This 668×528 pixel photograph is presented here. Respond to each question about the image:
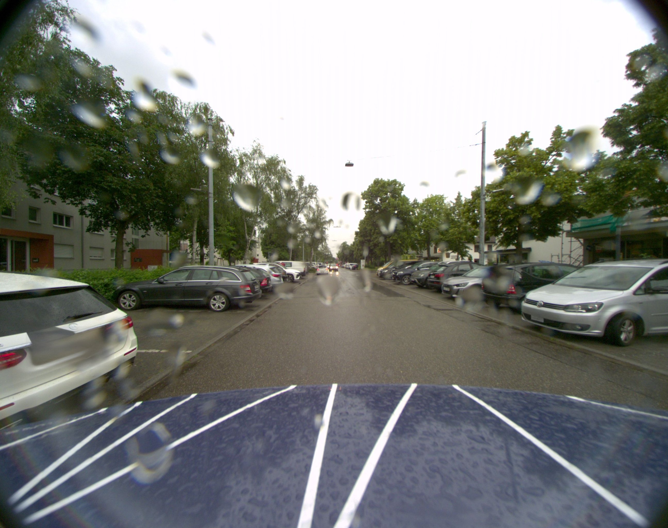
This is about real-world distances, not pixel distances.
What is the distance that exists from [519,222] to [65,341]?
23881mm

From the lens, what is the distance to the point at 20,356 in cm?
194

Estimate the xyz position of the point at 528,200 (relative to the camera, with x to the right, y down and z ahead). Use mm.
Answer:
(12772, -4343, 15504)

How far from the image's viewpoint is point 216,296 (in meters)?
7.43

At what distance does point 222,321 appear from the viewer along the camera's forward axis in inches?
268

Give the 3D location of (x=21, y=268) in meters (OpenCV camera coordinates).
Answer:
(-20.28, 0.11, 15.17)

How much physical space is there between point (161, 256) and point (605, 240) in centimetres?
4547

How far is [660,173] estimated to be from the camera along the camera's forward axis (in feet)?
35.8

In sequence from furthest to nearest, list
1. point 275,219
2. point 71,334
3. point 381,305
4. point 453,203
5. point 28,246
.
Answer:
point 275,219 > point 453,203 > point 28,246 > point 381,305 > point 71,334

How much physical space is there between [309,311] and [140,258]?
32936 millimetres

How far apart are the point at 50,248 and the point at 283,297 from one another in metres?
17.0

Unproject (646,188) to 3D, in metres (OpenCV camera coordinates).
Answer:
(13.73, -3.43, 10.35)

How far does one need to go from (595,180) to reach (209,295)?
17229 millimetres

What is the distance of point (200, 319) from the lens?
23.0 feet

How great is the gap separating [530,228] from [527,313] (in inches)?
732

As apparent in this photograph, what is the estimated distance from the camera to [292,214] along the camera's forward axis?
35.9 meters

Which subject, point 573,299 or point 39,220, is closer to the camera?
point 573,299

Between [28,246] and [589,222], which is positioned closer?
[28,246]

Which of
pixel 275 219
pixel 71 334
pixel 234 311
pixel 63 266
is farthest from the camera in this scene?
pixel 275 219

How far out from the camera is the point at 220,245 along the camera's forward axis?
24.1 metres

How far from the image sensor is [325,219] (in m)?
47.7

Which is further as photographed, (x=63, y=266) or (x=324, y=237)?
(x=324, y=237)

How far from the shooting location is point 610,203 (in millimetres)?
10580
